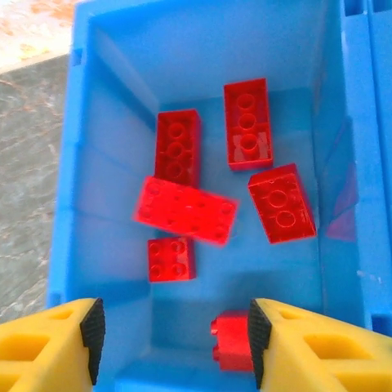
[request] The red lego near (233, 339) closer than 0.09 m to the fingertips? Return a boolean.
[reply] false
